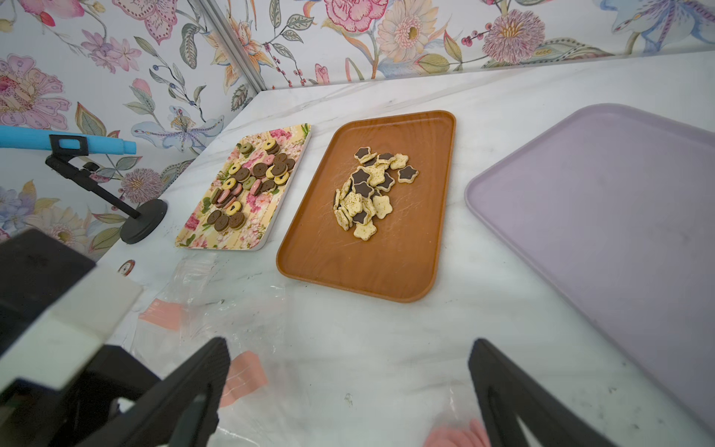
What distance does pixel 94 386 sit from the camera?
13.0cm

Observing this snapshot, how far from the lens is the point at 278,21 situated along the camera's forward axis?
2.090 ft

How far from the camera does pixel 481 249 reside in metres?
0.278

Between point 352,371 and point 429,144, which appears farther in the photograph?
point 429,144

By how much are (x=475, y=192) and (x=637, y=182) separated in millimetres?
150

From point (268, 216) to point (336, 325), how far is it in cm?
22.6

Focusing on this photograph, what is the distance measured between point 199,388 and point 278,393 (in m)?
0.229

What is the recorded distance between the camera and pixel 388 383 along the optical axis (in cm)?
23.8

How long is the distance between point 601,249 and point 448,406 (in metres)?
0.198

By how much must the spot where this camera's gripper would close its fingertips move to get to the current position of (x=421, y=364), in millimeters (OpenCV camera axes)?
(68, 82, 142)

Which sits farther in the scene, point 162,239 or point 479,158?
point 162,239

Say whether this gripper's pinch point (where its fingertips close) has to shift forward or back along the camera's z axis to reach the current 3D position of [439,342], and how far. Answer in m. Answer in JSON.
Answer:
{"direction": "forward", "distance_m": 0.147}

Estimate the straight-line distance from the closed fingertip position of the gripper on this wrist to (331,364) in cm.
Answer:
19.7

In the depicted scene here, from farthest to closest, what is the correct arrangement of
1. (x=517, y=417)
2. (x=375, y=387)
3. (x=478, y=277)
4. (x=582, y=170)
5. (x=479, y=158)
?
(x=479, y=158)
(x=582, y=170)
(x=478, y=277)
(x=375, y=387)
(x=517, y=417)

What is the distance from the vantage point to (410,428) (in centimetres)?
21.4

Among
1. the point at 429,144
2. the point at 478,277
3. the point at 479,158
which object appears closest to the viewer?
the point at 478,277

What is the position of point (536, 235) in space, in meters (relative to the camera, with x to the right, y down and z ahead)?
(0.198, 0.021, 0.264)

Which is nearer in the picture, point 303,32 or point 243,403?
point 243,403

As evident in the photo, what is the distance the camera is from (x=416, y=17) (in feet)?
1.582

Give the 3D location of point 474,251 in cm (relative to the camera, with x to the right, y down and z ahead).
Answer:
(14.0, 3.9, 27.9)

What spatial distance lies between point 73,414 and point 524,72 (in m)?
0.612

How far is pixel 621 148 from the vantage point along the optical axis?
28.3cm

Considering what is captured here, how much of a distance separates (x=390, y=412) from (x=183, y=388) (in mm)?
212

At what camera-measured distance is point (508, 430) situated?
7.9 centimetres

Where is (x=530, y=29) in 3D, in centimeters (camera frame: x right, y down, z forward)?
(30.5, -28.8, 41.8)

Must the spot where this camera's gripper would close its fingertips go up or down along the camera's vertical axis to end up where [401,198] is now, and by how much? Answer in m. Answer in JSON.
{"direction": "up", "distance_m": 0.072}

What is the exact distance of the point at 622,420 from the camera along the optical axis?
0.176 metres
